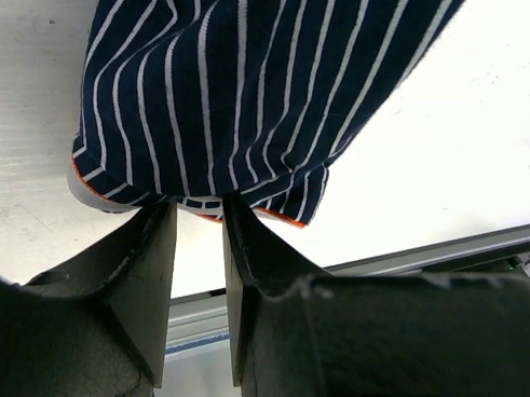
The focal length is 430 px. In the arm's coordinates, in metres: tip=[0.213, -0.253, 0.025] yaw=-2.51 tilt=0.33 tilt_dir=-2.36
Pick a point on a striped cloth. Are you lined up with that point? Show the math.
Striped cloth: pixel (268, 8)
Where the gripper would land: (200, 193)
Offset right in the image ≈ 0.011 m
Offset up in the image ≈ 0.080 m
Image right, in the arm's axes = (cos(yaw), sin(yaw)) = (cos(-2.51), sin(-2.51)) = (-0.807, -0.590)
Image up, in the arm's axes = (-sin(yaw), cos(yaw)) = (0.590, -0.807)
Move = offset right × image right + offset up × image up = 0.011 × (-0.807, -0.590) + 0.080 × (0.590, -0.807) = (0.038, -0.071) m
Goal = tip + move = (0.213, -0.253) + (0.038, -0.071) = (0.251, -0.324) m
Length of the move = √(0.038² + (-0.071)²) = 0.081 m
Lined up (within 0.02 m)? 0.081 ≥ 0.02, so no
